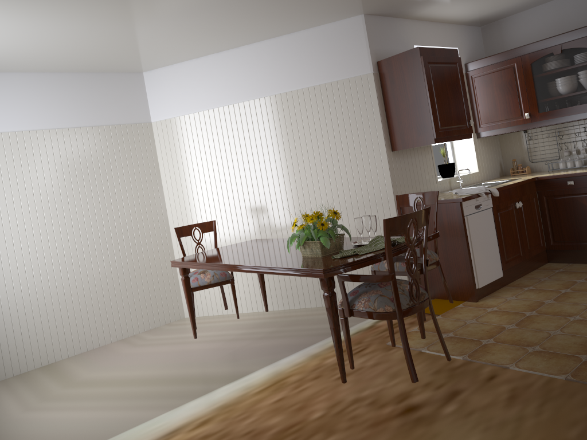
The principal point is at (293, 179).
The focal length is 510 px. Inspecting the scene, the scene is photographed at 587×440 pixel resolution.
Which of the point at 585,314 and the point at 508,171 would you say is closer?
the point at 585,314

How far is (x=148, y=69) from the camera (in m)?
4.89

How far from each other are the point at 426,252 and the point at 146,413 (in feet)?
6.02

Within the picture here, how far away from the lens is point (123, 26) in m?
3.61

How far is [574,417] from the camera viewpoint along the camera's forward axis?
6.99 feet

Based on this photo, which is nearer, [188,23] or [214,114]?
[188,23]

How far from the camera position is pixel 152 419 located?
9.23ft

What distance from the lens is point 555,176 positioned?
4482 mm

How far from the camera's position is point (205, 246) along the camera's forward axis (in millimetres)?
4873

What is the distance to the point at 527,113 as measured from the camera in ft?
15.6

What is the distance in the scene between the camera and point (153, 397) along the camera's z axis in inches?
123

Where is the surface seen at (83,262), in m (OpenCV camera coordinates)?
(-1.84, 0.73, 4.45)

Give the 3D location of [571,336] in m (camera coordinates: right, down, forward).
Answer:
(1.62, 0.91, 2.95)

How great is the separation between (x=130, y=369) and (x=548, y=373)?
9.09 feet

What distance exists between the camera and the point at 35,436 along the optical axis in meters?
2.84

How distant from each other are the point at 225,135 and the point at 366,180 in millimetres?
1380

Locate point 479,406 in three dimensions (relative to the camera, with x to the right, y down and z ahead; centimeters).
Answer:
(86, 106, 235)

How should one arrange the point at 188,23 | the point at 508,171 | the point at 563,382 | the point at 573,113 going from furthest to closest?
the point at 508,171 > the point at 573,113 > the point at 188,23 > the point at 563,382

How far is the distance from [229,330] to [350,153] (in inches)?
72.2

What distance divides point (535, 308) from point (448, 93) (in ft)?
5.82

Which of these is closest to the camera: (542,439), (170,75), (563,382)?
(542,439)

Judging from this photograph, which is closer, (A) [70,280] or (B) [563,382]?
(B) [563,382]

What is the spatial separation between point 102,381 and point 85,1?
8.35ft
